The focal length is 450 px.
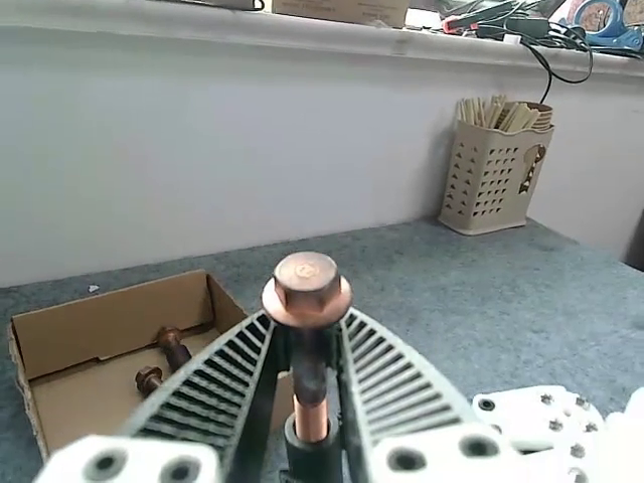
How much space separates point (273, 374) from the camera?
0.363 ft

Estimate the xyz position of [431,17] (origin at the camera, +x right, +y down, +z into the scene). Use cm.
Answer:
(15.5, -31.7, 64.7)

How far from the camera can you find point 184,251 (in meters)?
0.533

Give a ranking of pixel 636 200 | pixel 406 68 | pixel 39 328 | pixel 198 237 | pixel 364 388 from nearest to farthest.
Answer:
pixel 364 388 < pixel 39 328 < pixel 198 237 < pixel 406 68 < pixel 636 200

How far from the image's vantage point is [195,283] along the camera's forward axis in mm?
404

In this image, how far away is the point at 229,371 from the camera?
98mm

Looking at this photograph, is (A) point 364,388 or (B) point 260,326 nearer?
(A) point 364,388

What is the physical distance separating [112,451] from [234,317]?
0.316m

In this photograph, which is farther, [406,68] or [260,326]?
[406,68]

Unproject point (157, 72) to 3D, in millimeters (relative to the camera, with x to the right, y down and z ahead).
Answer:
(-159, -162, 441)

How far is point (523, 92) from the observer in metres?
0.718

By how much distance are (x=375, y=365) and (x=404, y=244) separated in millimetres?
542

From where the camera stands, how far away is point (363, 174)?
623mm

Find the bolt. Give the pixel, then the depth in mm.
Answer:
(307, 288), 106 mm

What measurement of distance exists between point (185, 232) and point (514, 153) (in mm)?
460

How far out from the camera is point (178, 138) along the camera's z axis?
477mm

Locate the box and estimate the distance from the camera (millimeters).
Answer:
[100,311], 358 millimeters

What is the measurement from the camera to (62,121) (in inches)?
16.44

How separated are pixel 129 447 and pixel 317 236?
552mm

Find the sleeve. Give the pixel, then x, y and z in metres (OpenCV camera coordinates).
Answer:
[307, 443], at (-0.005, 0.064, 0.143)

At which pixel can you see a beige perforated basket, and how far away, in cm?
(494, 167), 63.8 cm
